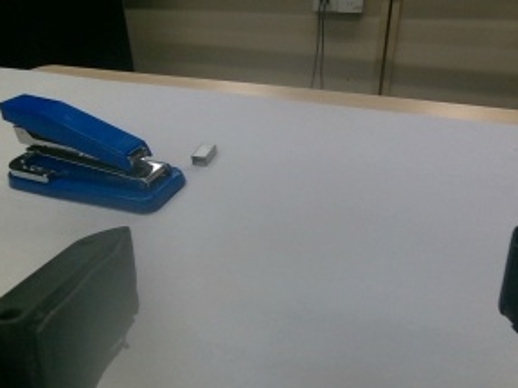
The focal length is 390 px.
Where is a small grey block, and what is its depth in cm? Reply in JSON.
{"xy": [204, 155], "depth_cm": 31.1}
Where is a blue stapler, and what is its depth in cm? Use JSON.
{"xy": [87, 164], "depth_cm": 27.4}
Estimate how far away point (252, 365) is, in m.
0.169
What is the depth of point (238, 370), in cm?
16.7
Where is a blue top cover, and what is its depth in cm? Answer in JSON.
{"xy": [47, 117], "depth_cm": 26.6}
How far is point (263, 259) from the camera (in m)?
0.222
